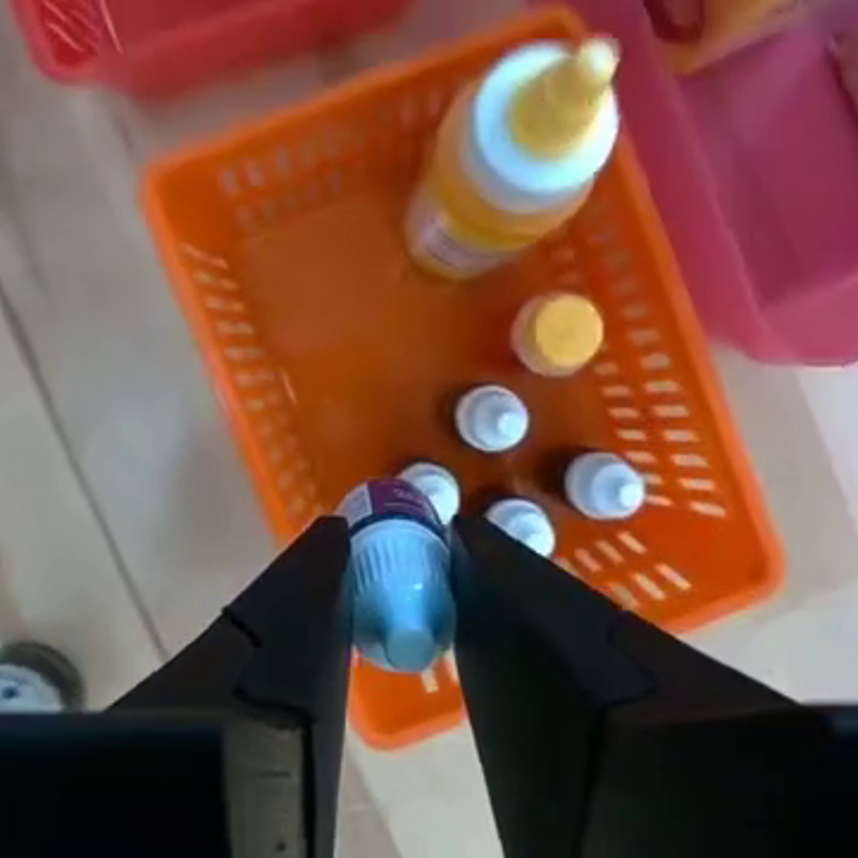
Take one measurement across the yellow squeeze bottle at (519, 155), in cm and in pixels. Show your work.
True size ≈ 3.1 cm
Edges: (449, 114), (585, 193)
Size in pixels = √((585 - 449)² + (193 - 114)²) = 157 px
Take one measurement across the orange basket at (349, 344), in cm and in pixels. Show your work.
True size ≈ 11.2 cm
Edges: (243, 459), (684, 292)
Size in pixels = √((684 - 243)² + (459 - 292)²) = 472 px
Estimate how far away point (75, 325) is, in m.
0.24
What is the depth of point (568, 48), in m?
0.18
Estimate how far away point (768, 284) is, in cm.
24.2
